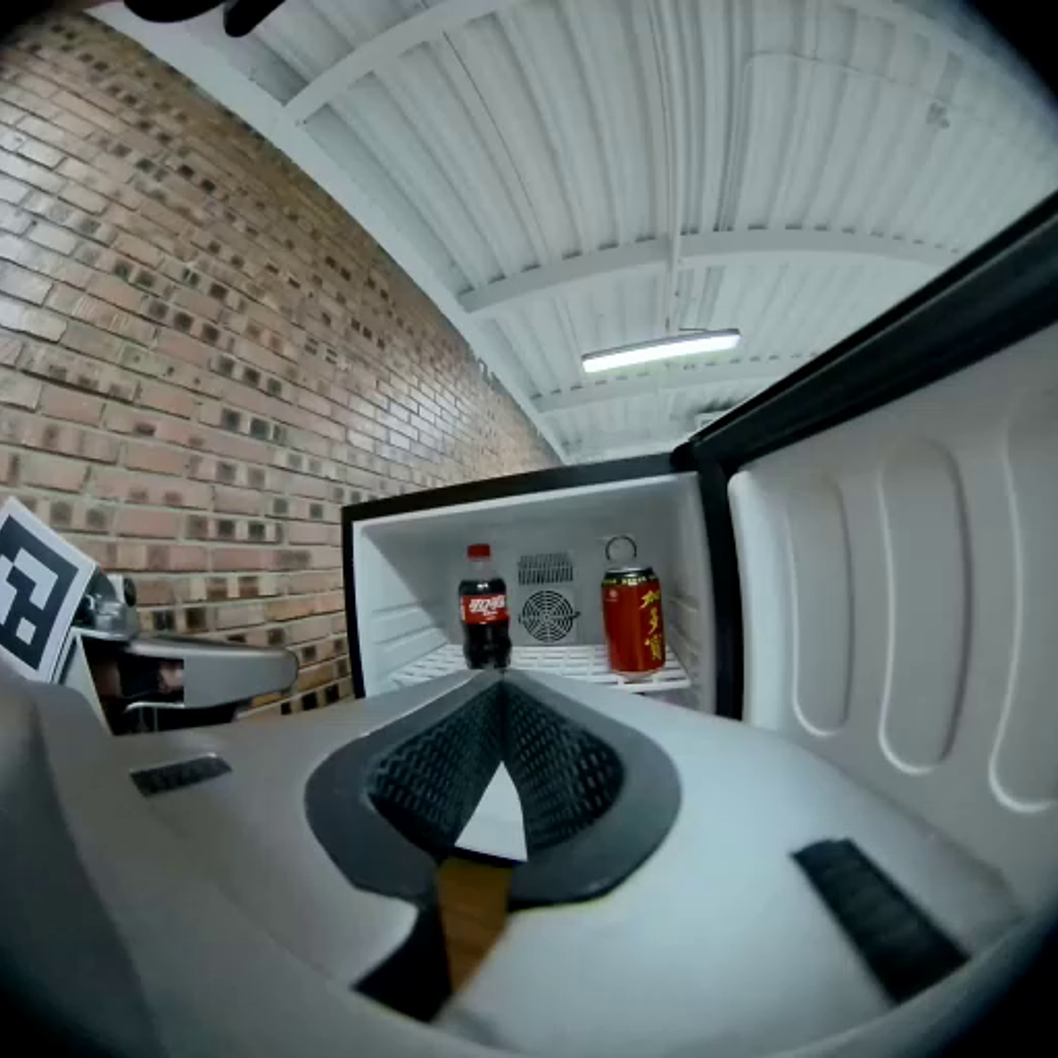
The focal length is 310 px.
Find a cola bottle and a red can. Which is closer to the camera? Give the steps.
Cola bottle: pixel (484, 608), depth ≈ 35.9 cm
Red can: pixel (631, 620), depth ≈ 30.4 cm
Comparison: 30.4 < 35.9
Closer: red can
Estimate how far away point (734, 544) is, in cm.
17.9
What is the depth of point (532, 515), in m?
0.364
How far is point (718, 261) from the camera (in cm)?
126.7
